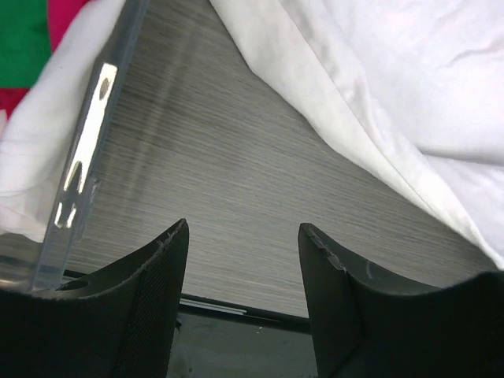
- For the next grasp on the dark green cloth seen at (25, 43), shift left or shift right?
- The dark green cloth seen at (25, 43)? left.
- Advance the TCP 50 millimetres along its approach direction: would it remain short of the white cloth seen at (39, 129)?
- Nope
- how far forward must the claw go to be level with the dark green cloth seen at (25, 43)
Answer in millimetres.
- Still 91 millimetres.
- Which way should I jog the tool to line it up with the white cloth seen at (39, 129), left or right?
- The answer is left.
